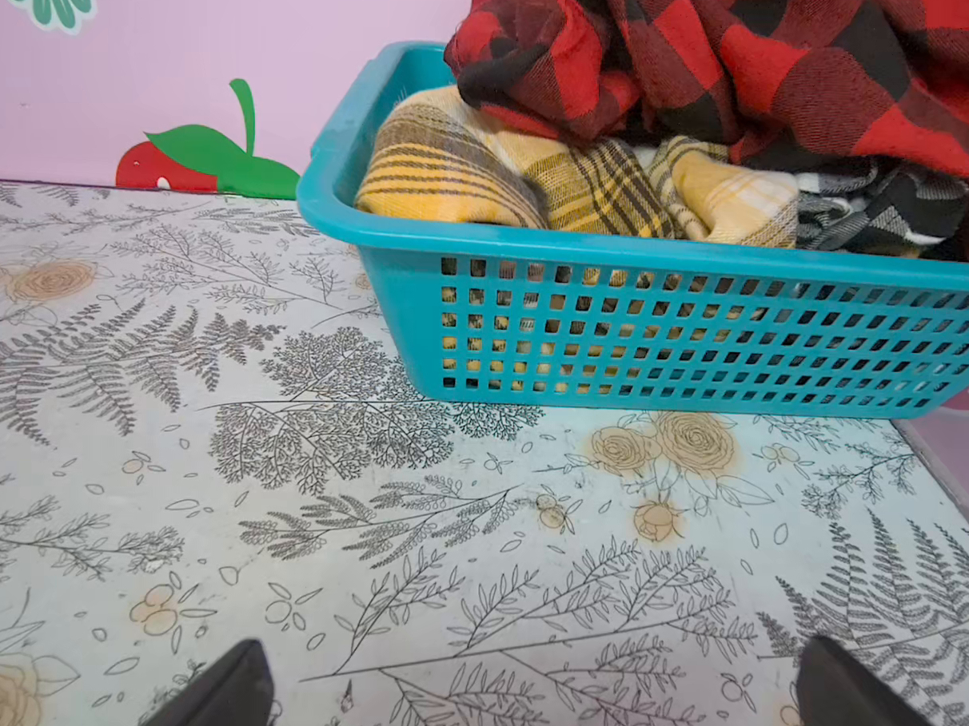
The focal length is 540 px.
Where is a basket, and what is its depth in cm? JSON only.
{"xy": [529, 315], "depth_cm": 21.9}
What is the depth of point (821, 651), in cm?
8.8
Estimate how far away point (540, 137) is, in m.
0.25
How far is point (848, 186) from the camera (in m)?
0.23
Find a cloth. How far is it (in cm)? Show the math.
Position in the image: (449, 169)
Edges: (374, 148), (967, 194)
Apparent size = √((967 - 374)² + (194 - 148)²) = 595 px
Real size ≈ 23.6 cm
Distance from the camera = focal length × real size / apparent size = 540 × 23.6 / 595 = 21.4 cm
